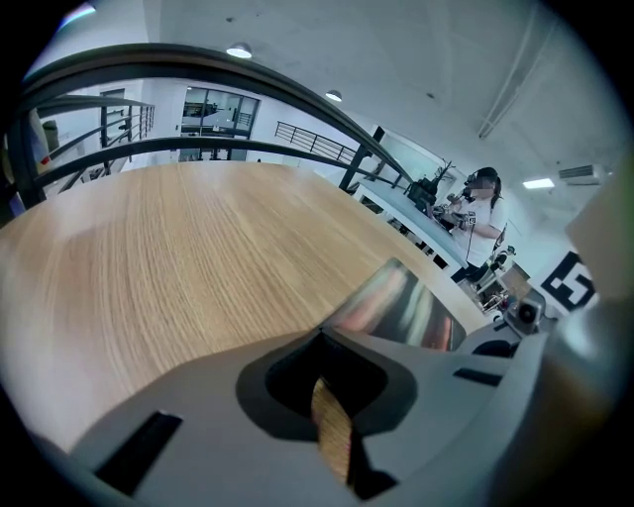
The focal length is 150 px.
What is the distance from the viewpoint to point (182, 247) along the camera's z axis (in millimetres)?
114

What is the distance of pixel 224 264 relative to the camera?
0.122m

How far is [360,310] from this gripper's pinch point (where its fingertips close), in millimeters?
50

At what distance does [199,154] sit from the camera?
3911 millimetres

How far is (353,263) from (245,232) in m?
0.140

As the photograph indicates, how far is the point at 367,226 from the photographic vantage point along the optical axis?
12.35 inches

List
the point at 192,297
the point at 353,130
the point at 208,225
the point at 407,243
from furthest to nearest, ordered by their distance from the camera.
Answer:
the point at 353,130
the point at 407,243
the point at 208,225
the point at 192,297

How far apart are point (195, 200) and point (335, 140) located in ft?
19.546

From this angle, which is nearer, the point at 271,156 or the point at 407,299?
the point at 407,299

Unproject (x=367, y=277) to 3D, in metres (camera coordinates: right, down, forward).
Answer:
(0.065, 0.029, 0.186)

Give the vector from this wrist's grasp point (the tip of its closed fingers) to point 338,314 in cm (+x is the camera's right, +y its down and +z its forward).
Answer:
(1.2, 0.1, 2.2)

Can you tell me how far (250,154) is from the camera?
498.4 centimetres

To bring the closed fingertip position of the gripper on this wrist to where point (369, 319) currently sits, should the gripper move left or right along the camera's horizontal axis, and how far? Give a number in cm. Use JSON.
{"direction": "right", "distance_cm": 4.6}

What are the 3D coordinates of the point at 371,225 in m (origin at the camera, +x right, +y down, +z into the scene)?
(0.128, -0.069, 0.329)

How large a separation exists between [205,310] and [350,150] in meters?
5.786

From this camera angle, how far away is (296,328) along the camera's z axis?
109 millimetres

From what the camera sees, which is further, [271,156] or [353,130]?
[271,156]

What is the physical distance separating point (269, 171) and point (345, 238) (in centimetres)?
26.2

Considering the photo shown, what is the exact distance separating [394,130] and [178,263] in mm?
5442

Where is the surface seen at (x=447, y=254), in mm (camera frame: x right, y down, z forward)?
(694, 0, 647)

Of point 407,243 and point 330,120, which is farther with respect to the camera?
point 330,120

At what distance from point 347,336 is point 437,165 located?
5851mm

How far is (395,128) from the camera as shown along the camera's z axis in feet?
10.717

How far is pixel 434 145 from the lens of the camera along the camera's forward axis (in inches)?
113.67

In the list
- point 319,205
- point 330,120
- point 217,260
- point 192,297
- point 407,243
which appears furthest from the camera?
point 330,120

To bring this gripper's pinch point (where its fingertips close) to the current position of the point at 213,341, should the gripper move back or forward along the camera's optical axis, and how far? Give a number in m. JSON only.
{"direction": "back", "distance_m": 0.031}

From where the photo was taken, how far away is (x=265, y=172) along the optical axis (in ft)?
1.050
